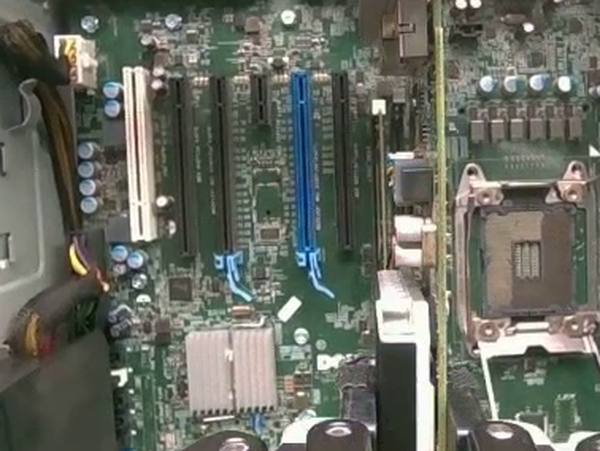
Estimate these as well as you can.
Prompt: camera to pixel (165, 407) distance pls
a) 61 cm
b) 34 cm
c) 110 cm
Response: b

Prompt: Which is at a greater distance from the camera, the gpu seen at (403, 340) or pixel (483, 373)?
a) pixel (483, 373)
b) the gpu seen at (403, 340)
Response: a

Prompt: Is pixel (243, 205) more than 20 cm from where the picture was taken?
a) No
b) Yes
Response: b

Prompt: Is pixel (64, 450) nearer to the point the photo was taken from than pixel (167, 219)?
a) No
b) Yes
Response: b

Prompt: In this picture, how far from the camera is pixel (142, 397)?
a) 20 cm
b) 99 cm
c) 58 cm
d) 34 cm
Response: d

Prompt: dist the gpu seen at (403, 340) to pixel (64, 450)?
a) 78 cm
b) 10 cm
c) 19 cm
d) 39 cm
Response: c

